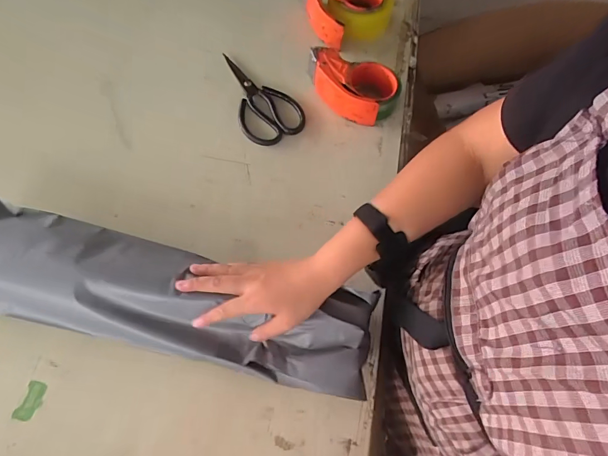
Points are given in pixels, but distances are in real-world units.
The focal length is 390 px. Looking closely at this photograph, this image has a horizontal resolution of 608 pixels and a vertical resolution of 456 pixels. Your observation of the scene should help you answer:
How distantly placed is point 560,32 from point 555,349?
142.3cm

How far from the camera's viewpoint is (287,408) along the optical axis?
467 millimetres

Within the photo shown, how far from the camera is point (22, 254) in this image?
0.474 m

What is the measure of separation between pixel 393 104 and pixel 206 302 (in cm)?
41.6

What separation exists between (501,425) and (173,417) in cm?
35.5

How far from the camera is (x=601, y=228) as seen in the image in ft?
0.661

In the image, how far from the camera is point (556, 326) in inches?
8.84

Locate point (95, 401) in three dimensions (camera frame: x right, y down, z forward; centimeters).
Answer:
(-24.0, 19.9, 46.7)

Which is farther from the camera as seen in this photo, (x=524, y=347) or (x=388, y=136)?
(x=388, y=136)

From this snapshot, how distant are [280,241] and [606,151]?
0.412 meters

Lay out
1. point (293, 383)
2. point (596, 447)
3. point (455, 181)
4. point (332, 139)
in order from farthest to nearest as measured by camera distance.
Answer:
point (332, 139) → point (293, 383) → point (455, 181) → point (596, 447)

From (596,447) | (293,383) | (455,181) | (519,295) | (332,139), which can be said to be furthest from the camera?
(332,139)

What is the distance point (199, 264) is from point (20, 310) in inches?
8.24

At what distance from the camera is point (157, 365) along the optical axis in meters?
0.478

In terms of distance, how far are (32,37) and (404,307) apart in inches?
30.50

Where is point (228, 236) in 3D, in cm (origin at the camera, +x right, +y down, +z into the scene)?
(-10.6, 1.1, 55.5)

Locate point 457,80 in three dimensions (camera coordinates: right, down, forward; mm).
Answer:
(525, -506, 1287)

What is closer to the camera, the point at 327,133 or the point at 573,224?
the point at 573,224

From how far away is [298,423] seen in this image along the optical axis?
1.511 ft

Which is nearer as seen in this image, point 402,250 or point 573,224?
point 573,224

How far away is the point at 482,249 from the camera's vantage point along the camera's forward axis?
30.0 cm

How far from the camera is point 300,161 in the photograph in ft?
1.996

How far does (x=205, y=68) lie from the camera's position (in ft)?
2.170
